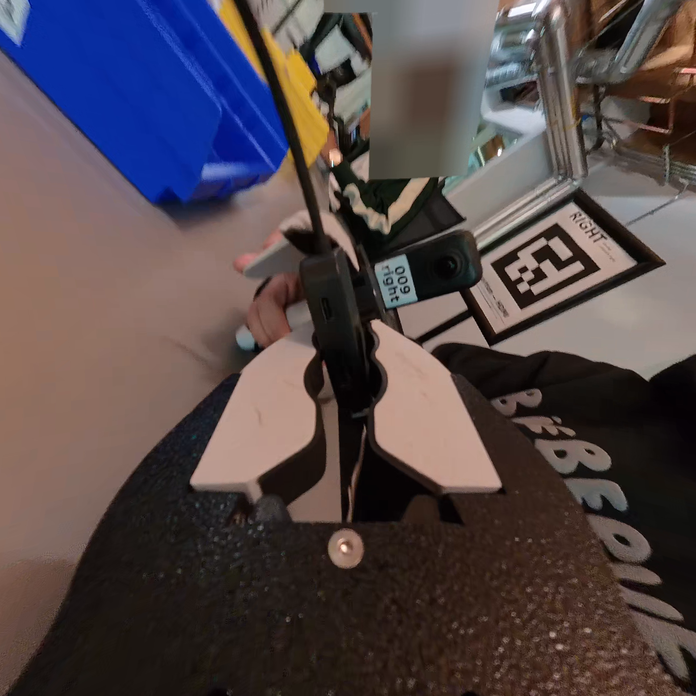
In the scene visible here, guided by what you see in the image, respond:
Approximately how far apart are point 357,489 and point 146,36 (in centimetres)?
41.3

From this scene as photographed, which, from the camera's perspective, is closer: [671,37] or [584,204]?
[584,204]

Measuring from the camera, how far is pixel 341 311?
0.10 m

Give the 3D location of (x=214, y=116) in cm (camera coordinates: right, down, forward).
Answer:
(-9.1, -15.7, 19.9)

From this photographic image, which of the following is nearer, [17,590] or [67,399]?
[17,590]

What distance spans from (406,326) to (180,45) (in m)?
2.99

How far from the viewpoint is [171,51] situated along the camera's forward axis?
0.598 feet

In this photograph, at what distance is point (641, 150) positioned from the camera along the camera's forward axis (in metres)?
2.85

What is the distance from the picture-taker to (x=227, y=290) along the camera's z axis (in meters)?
0.28

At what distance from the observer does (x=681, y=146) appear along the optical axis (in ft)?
8.29

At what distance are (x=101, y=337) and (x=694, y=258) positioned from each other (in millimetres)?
3653

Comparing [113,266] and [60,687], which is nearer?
[60,687]

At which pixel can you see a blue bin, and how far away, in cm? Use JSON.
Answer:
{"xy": [143, 94], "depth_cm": 19.9}

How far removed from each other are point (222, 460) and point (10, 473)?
11.8cm

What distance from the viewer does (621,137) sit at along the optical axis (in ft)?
10.01

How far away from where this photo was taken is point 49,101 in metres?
0.21

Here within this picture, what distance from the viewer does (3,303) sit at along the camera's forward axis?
0.14 m

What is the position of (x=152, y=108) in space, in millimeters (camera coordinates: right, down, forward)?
(-136, -167, 204)
